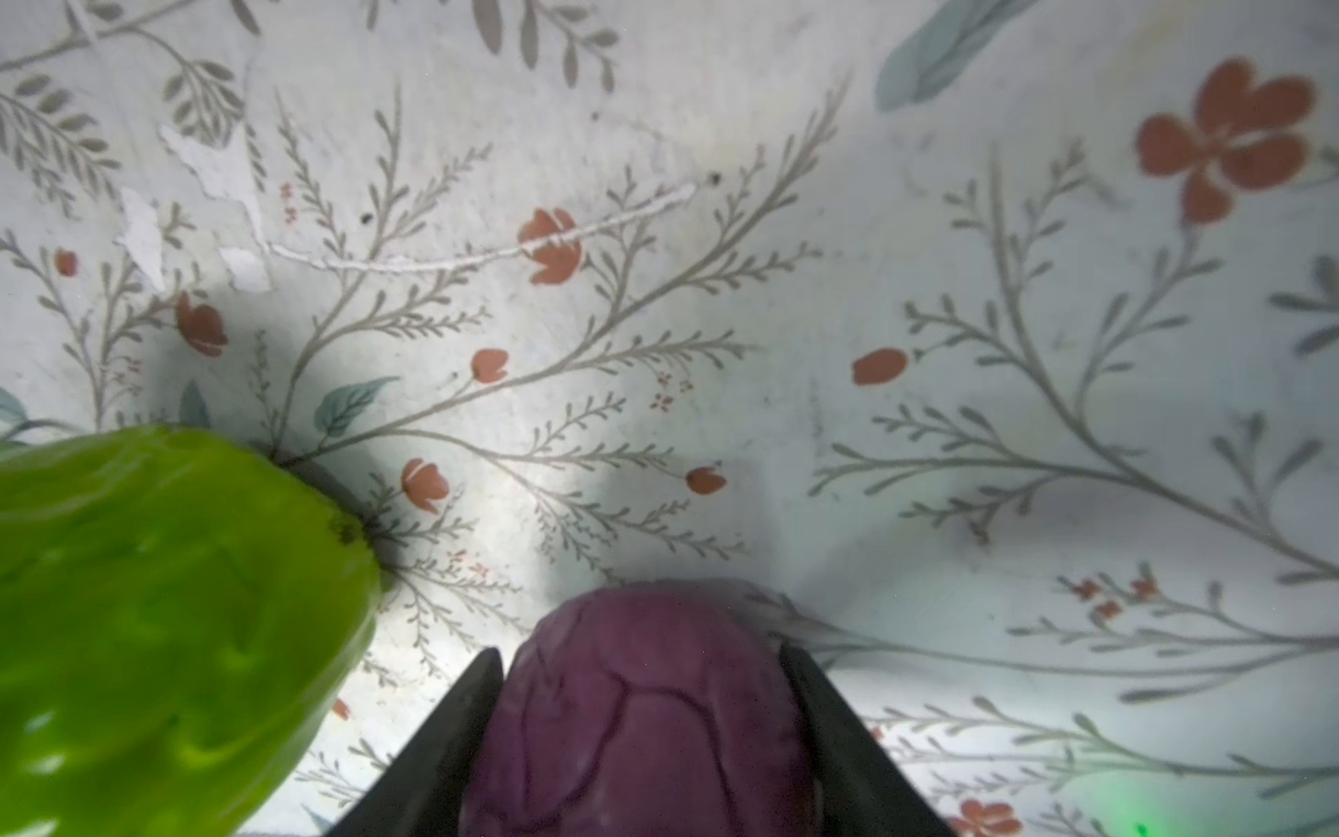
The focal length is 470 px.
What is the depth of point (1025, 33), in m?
0.064
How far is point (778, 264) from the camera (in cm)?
7.8
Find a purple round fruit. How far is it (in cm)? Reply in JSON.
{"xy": [644, 736], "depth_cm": 6.9}
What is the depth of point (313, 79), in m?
0.081
